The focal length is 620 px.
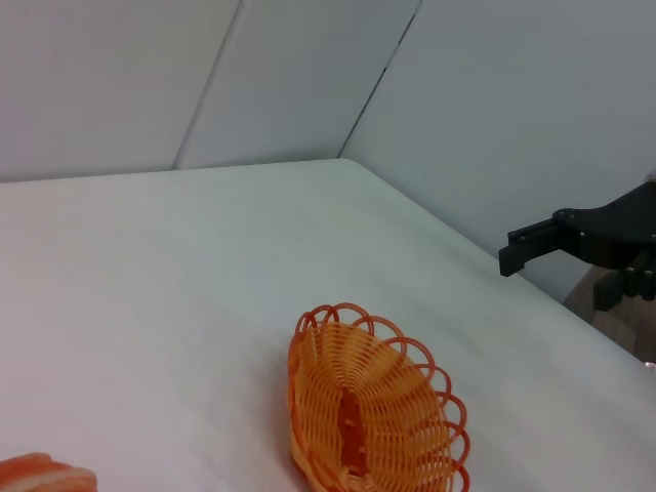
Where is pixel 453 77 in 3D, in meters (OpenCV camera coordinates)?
(0.179, -0.232, 0.848)

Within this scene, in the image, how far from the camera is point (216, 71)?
1.905 feet

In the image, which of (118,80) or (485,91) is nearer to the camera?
(118,80)

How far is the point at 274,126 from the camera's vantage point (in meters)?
0.732

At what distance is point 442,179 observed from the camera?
0.890m

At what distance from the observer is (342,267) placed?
61.9cm

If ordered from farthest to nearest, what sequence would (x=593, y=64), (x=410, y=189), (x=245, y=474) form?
1. (x=410, y=189)
2. (x=593, y=64)
3. (x=245, y=474)

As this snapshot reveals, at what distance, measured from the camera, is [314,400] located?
40.3 centimetres

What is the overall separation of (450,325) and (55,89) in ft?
1.344

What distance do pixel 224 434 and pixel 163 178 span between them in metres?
0.304

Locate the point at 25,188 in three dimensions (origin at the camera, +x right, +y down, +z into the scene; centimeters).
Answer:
(-22.0, -4.5, 47.0)

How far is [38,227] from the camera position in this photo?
17.30 inches

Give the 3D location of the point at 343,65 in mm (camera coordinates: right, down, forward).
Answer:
(28, -229, 778)

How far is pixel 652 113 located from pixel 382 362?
515mm

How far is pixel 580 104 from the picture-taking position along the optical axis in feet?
2.540

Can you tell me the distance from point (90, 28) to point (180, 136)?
169mm

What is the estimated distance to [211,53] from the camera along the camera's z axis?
55.9cm

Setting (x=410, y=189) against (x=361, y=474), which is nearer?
(x=361, y=474)

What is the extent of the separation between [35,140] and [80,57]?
0.070 m

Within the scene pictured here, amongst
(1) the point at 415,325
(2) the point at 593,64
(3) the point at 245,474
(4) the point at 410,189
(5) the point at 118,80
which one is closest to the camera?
(3) the point at 245,474

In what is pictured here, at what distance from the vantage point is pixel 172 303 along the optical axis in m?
0.439

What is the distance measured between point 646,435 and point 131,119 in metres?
0.573

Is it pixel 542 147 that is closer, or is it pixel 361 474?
pixel 361 474
